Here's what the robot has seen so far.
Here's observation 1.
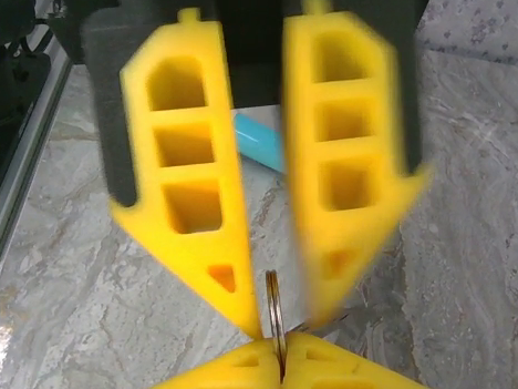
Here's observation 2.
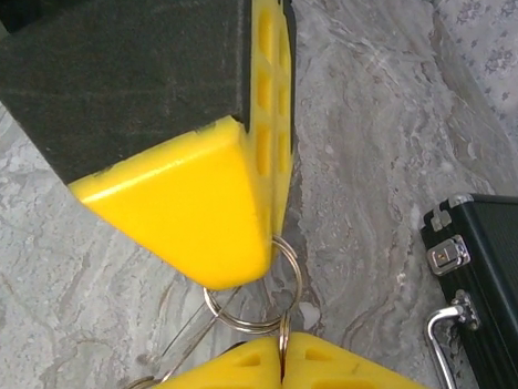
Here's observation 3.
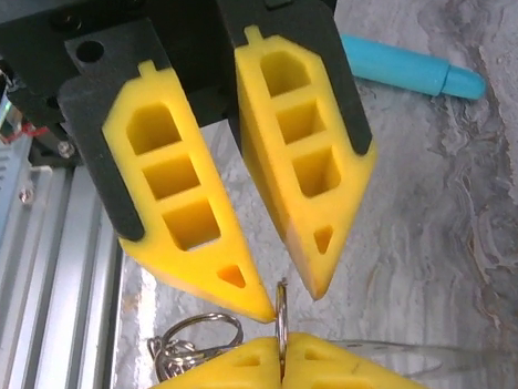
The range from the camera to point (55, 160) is 0.38 metres.
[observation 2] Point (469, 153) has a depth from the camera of 0.55 metres.
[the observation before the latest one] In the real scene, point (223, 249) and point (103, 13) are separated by 0.05 metres, point to point.
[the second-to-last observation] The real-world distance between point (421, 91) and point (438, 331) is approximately 0.34 metres.
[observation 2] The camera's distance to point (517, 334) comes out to 0.33 metres.
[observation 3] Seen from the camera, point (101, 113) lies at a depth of 0.10 metres.
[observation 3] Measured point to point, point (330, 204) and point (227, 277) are 0.03 metres apart.
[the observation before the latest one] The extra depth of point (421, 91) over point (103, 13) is 0.50 metres.
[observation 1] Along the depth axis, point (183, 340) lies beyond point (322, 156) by 0.21 metres.
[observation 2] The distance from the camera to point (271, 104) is 0.09 metres.
